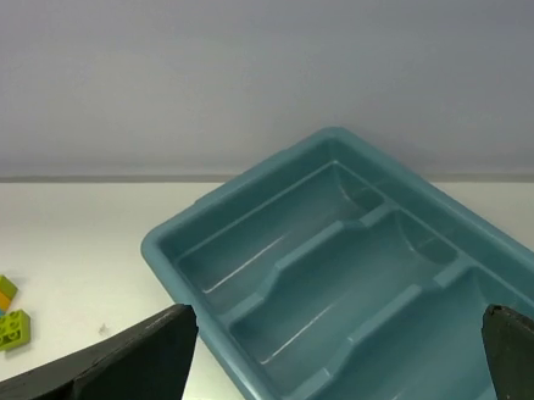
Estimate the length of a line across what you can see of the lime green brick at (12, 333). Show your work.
True size ≈ 4.4 cm
Endpoints: (12, 312), (12, 348)
Size in the image = 348 - 312 = 36 px
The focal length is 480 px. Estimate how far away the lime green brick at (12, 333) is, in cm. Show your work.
Depth = focal length · true size / size in the image = 480 · 4.4 / 36 = 58.7 cm
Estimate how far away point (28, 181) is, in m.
0.779
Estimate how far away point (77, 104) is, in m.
0.673
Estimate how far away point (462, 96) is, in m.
0.607
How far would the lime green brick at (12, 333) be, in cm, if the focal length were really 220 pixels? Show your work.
Depth = focal length · true size / size in the image = 220 · 4.4 / 36 = 26.9 cm
